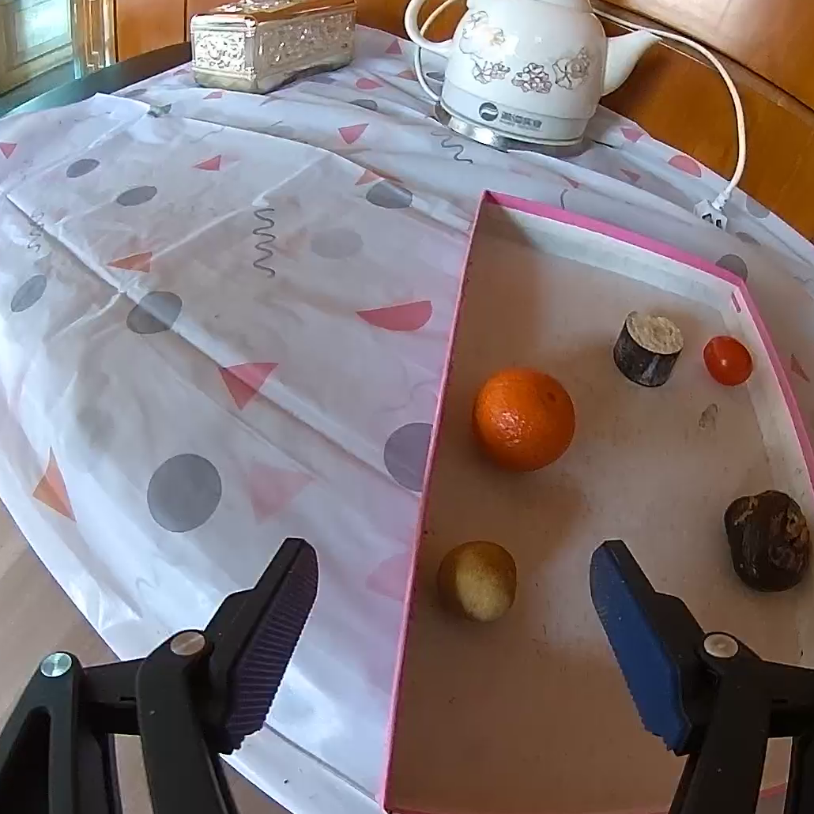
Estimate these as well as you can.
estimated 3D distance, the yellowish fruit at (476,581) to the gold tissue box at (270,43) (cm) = 52
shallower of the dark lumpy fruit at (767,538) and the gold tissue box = dark lumpy fruit
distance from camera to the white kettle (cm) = 32
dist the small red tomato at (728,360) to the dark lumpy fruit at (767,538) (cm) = 11
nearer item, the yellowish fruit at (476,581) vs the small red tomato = yellowish fruit
